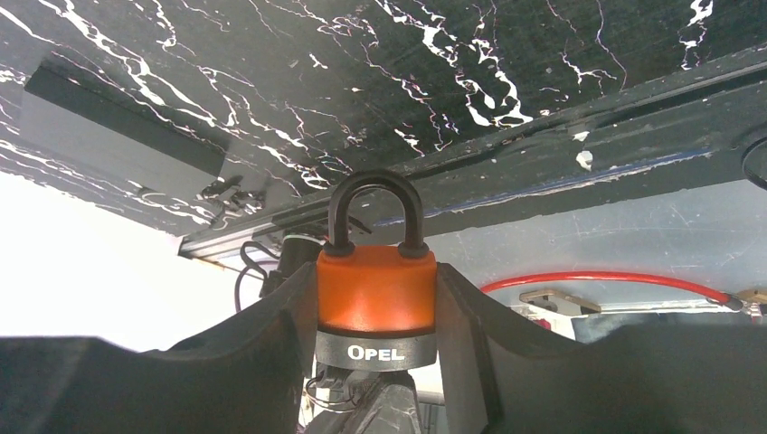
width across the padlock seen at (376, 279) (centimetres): 4.2
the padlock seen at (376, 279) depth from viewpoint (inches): 5.2
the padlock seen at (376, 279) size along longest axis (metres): 0.070
